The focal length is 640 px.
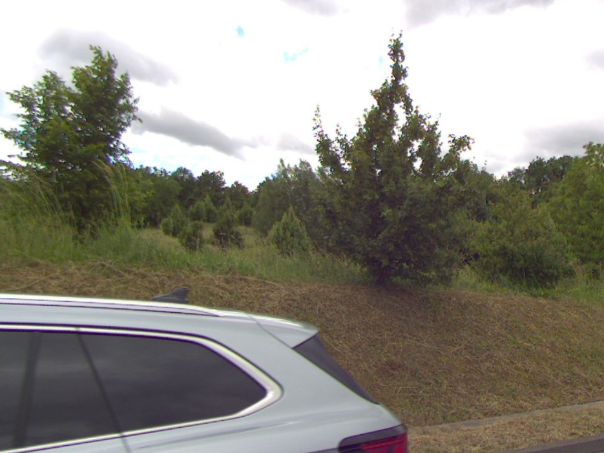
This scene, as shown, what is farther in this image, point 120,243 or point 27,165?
point 27,165

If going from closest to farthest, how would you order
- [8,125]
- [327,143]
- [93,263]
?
[93,263], [327,143], [8,125]

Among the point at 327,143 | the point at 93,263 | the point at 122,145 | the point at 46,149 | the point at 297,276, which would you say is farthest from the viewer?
the point at 122,145

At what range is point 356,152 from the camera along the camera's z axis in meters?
8.72

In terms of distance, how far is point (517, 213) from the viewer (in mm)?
13144

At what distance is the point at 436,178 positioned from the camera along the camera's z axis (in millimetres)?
8361

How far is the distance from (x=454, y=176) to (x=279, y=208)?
65024 mm

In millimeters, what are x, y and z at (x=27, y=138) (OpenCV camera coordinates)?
(-4192, -1272, 10805)

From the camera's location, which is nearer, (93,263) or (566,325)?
(93,263)

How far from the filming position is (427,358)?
8.43ft

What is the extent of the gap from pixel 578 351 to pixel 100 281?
6.89 meters

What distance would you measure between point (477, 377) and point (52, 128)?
8996mm

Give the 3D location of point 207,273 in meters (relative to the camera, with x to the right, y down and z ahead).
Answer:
(-1.20, 0.60, 8.52)

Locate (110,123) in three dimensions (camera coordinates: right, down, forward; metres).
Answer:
(-3.03, -1.57, 11.04)

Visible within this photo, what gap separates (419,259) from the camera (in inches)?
395

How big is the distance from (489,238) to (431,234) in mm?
3087

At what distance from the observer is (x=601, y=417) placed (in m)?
6.64

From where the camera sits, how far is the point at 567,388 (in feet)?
27.0

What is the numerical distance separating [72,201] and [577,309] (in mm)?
8662

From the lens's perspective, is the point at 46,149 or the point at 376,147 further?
the point at 46,149

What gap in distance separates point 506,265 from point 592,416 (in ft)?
18.6

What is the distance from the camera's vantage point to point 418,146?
9406 mm

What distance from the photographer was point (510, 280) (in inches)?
464
